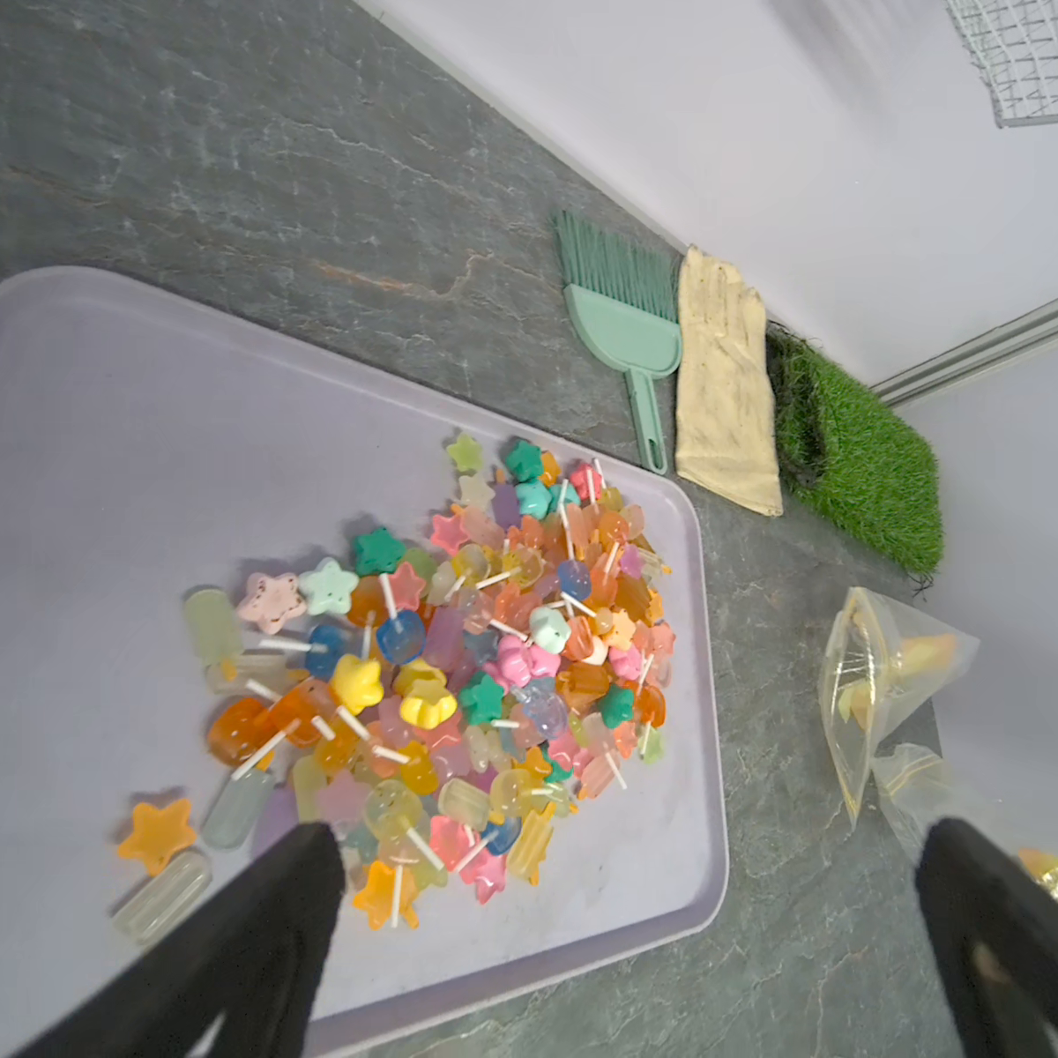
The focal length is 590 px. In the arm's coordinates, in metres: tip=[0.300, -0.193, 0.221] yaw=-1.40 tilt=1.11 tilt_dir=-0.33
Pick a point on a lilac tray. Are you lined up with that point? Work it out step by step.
Lilac tray: pixel (38, 512)
Where the gripper would land if lowered vertically: (256, 834)
Gap right in the image ≈ -0.092 m
Gap up in the image ≈ 0.097 m
Image right, in the arm's axes = (cos(yaw), sin(yaw)) = (cos(-1.40), sin(-1.40)) = (0.170, -0.985)
Image up, in the arm's axes = (-sin(yaw), cos(yaw)) = (0.985, 0.170)
Move = gap right · image right + gap up · image up = -0.092 · (0.170, -0.985) + 0.097 · (0.985, 0.170) = (0.080, 0.107) m
Target = tip + move = (0.300, -0.193) + (0.080, 0.107) = (0.380, -0.086) m
Length of the move = √(0.080² + 0.107²) = 0.134 m
Lined up (within 0.02 m)? 0.134 ≥ 0.02, so no
